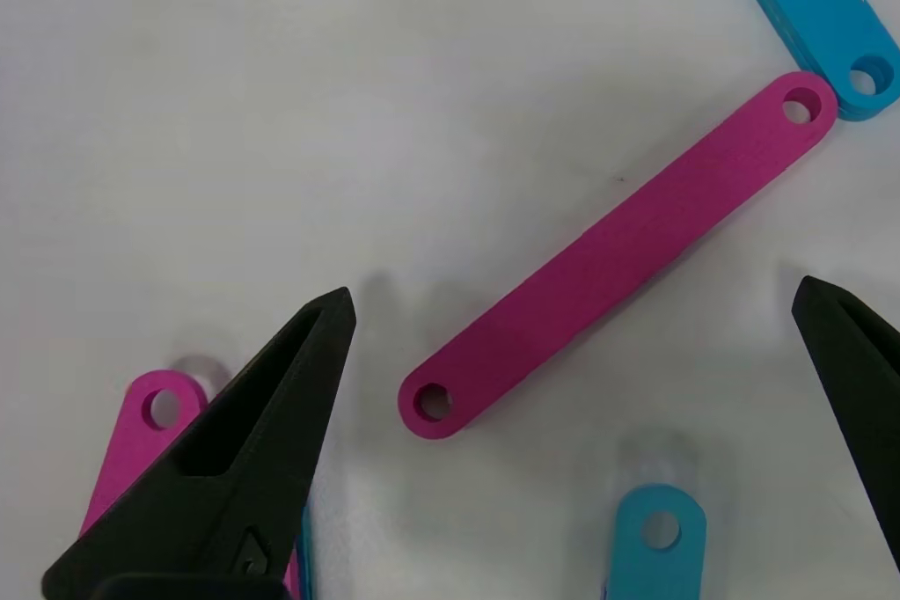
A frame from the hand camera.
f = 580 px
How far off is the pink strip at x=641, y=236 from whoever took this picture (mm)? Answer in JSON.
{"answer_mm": 135}
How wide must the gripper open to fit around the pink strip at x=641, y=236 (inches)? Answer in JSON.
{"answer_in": 0.7}
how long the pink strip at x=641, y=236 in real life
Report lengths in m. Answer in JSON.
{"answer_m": 0.128}
